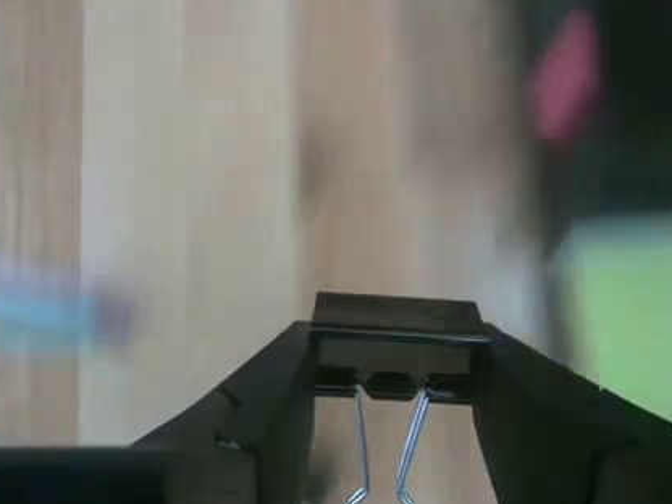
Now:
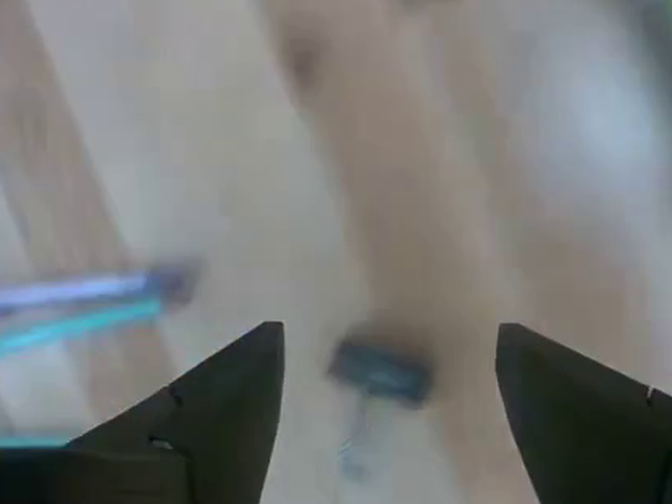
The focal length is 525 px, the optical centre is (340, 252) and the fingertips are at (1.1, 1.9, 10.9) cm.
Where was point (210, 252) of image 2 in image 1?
[165, 288]
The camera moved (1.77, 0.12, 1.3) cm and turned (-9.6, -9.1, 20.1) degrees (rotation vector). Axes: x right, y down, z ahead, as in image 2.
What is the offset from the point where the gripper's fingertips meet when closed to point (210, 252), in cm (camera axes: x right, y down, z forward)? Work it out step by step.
Match in image 1: (165, 288)
Lens distortion: small
Corrected for the turn = (165, 288) rotated by (9.6, 9.1, -20.1) degrees = (260, 243)
Parallax in x = 260 − 210 = 50 px
Pixels from centre = 260 − 340 = -80 px
Depth = (focal length × move right − pixels from centre × move ahead) ÷ parallax = (525 × 1.77 − (-80) × 1.3) ÷ 50 = (929.25 − (-104)) ÷ 50 = 1033.25 ÷ 50 = 20.7 cm
Right of the camera = (x − centre x) × depth ÷ focal length = (210 − 340) × 20.7 ÷ 525 = -5.1 cm
Down from the camera = (y − centre y) × depth ÷ focal length = (252 − 252) × 20.7 ÷ 525 = 0.0 cm
From the fingertips = (right, down, depth) − fingertips = (-5.1, 0.0, 20.7) − (1.1, 1.9, 10.9) = (-6.2, -1.9, 9.8) cm
Between the fingers? no
